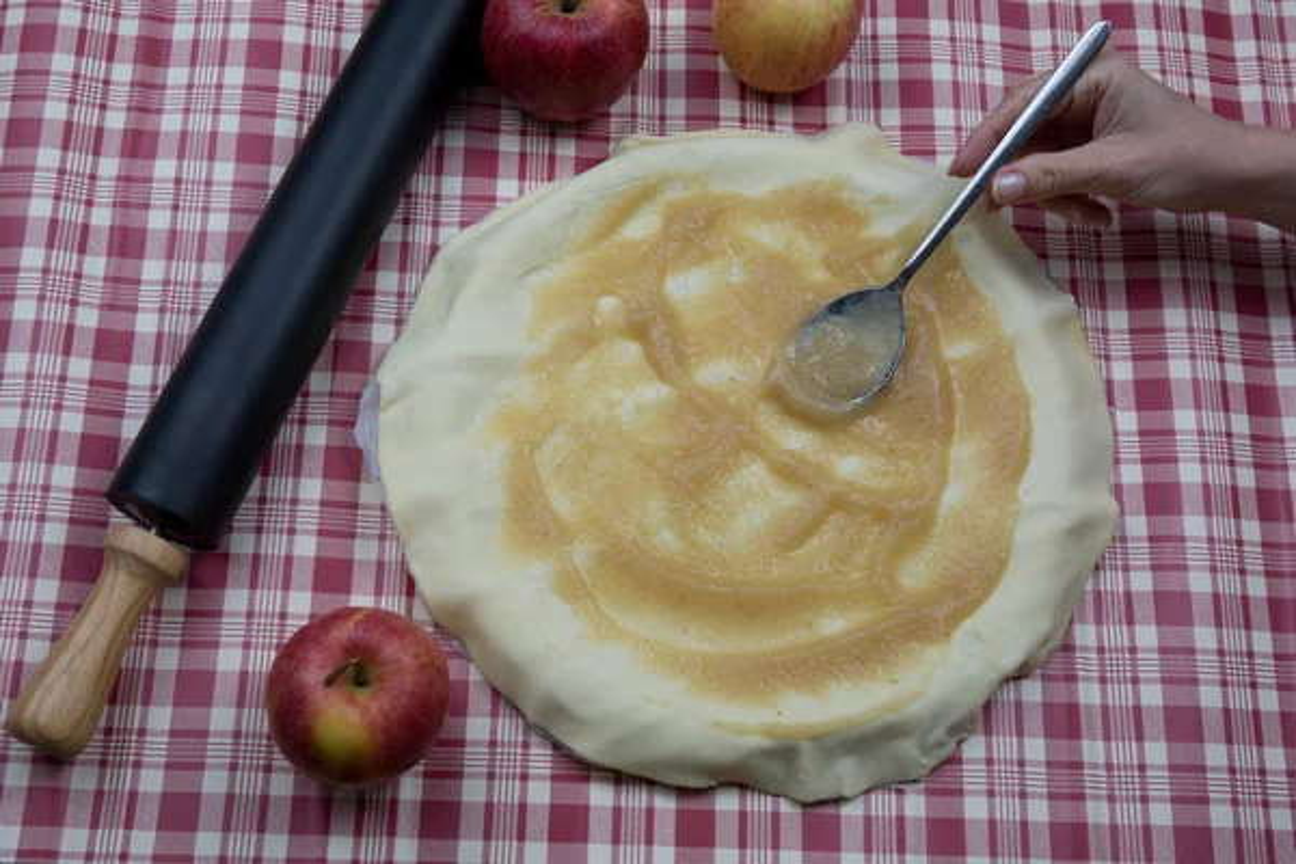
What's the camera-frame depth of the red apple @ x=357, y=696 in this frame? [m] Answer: Looks like 0.78 m.
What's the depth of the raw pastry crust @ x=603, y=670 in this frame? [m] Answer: Looks like 0.81 m.
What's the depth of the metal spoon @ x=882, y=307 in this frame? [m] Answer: Looks like 0.86 m.
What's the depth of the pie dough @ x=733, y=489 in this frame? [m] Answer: Looks like 0.84 m.
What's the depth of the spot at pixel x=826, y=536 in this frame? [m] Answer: Looks like 0.83 m.
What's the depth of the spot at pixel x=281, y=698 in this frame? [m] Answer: Looks like 0.78 m.
